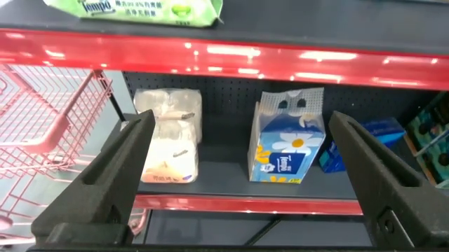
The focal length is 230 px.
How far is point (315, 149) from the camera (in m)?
0.48
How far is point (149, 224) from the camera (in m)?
0.90
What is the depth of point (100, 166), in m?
0.09
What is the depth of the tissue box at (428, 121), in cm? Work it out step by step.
True size ≈ 9.4 cm
Endpoints: (419, 112), (444, 137)
Apparent size = √((444 - 419)² + (137 - 112)²) = 35 px
Depth = focal length × true size / apparent size = 230 × 9.4 / 35 = 61.8 cm
